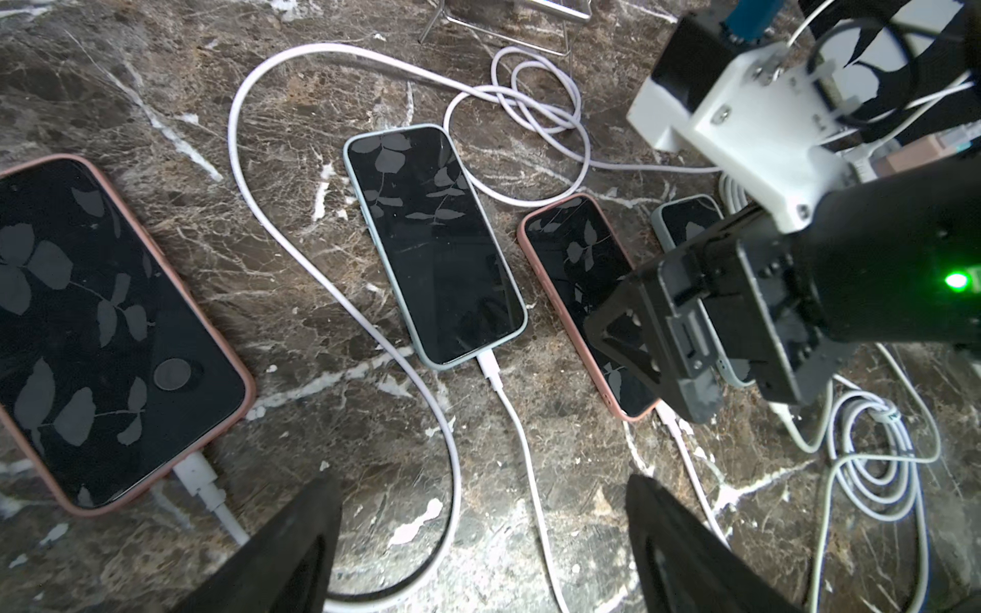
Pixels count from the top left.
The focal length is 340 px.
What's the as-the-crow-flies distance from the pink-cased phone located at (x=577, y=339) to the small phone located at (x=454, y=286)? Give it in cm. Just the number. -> 8.9
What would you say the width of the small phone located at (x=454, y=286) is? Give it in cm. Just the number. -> 7.5
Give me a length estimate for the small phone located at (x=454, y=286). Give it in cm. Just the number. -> 14.9
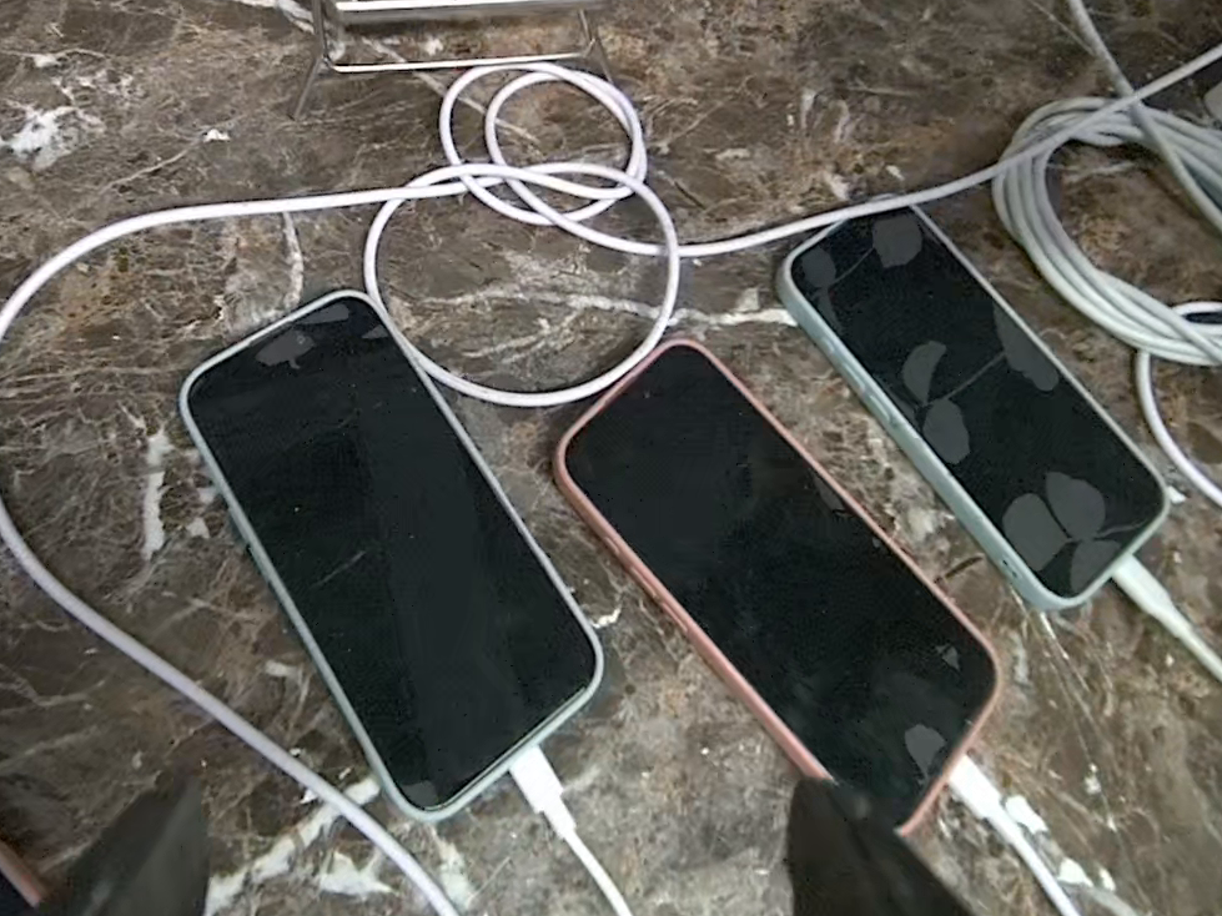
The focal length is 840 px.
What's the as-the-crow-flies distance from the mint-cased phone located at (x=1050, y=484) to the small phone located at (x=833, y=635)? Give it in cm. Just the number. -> 10.6
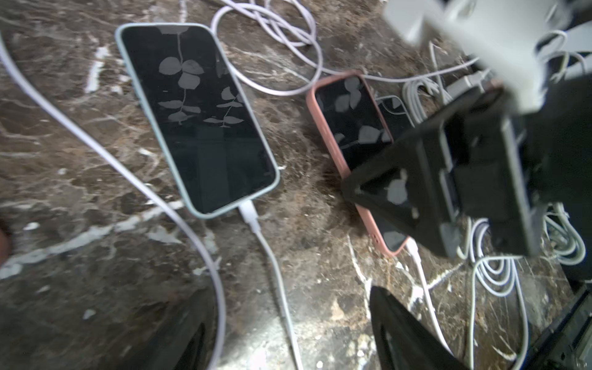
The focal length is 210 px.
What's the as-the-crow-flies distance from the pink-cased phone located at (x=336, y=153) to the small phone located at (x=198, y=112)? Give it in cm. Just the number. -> 11.4
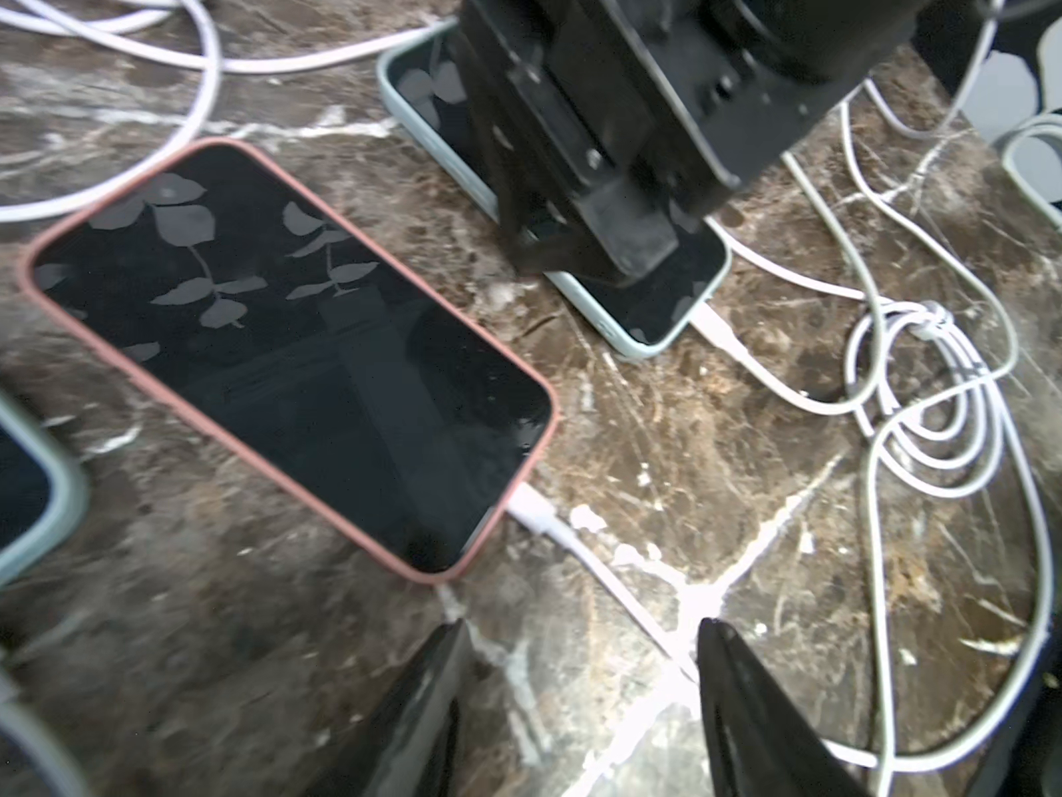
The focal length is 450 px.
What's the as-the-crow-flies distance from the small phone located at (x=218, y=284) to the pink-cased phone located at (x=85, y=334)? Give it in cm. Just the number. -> 3.5
